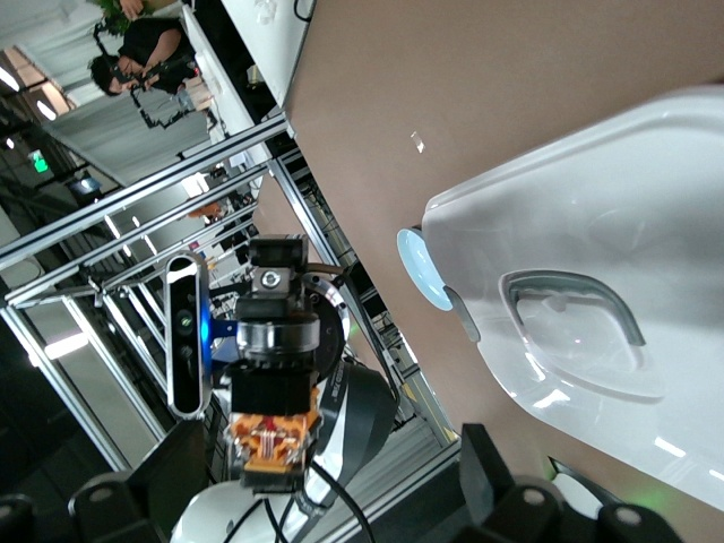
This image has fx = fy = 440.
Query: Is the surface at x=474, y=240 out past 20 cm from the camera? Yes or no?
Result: yes
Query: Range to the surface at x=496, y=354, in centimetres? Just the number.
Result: 41.6
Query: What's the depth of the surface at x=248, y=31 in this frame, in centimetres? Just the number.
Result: 111.1
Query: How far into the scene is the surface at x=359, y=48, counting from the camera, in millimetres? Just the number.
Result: 669
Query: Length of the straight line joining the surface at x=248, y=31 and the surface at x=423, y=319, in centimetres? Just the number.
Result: 86.0
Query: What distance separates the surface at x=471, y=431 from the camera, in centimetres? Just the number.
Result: 13.8
